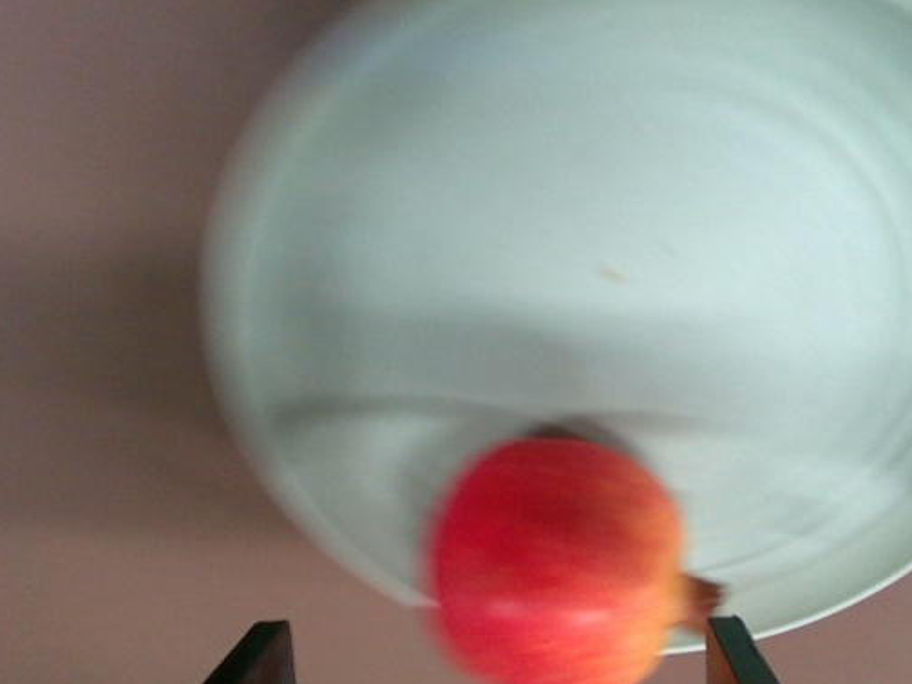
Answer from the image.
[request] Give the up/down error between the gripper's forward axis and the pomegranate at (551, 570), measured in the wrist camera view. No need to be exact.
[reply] up: 0.01m
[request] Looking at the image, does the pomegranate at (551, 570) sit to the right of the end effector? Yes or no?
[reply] yes
